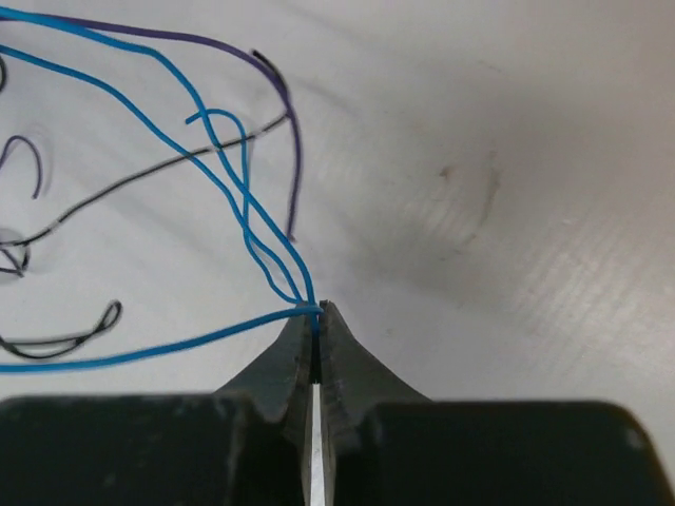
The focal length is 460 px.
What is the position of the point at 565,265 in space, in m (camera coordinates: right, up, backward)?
(0.074, -0.004, -0.150)

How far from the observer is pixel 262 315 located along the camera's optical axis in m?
0.185

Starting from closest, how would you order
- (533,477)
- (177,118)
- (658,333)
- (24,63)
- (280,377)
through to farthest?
(533,477), (280,377), (658,333), (177,118), (24,63)

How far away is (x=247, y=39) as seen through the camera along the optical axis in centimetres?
17.5

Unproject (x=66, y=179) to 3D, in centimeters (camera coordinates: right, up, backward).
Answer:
(-13.0, 3.5, -20.9)

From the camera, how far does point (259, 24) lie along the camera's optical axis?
0.173 metres

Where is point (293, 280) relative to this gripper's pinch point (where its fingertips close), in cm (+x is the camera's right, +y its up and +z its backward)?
(-0.9, 0.7, -3.0)

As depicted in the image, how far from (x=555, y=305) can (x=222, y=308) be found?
12.7 cm

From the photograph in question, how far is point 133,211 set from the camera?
199mm

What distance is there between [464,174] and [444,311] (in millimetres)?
48

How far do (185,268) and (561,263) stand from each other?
146 millimetres

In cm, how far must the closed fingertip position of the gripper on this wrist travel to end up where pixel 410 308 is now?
4.0

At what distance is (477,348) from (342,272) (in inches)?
2.19

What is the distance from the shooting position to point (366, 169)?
0.167m

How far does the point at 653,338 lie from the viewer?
145 millimetres

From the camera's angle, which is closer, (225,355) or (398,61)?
(398,61)

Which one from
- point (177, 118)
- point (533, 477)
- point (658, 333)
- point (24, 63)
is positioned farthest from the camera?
point (24, 63)

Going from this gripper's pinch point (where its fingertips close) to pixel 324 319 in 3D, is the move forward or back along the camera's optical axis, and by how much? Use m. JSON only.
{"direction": "back", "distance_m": 0.026}

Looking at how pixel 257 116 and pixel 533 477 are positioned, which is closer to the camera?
pixel 533 477

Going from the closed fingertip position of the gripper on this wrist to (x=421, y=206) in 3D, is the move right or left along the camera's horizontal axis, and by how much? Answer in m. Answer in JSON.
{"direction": "right", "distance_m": 0.038}

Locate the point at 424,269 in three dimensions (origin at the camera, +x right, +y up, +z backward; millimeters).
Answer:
(30, -6, -164)

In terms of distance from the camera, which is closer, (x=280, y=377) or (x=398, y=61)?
(x=280, y=377)

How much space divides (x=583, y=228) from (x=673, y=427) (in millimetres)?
69

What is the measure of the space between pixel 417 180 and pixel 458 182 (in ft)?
0.046

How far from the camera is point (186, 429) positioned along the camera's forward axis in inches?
1.18

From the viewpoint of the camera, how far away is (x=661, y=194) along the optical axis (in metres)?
0.141

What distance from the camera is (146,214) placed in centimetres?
19.7
